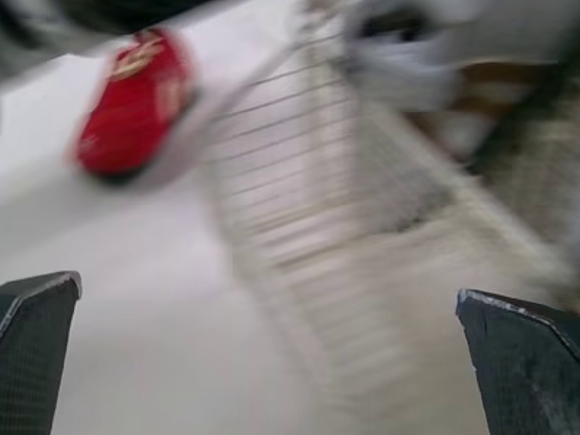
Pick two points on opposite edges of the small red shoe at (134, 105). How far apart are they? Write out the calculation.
True span ≈ 6.2 cm
Endpoints: (105, 86), (169, 129)
Span in the image = √((169 - 105)² + (129 - 86)²) = 77 px
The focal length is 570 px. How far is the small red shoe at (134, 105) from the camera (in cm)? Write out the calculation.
Distance from the camera = focal length × true span / span in the image = 570 × 6.2 / 77 = 45.9 cm
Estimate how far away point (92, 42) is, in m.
0.235
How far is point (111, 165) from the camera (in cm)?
44.1
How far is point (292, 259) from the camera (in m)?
0.360
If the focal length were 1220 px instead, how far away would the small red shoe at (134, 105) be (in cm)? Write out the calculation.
Distance from the camera = focal length × true span / span in the image = 1220 × 6.2 / 77 = 98.2 cm
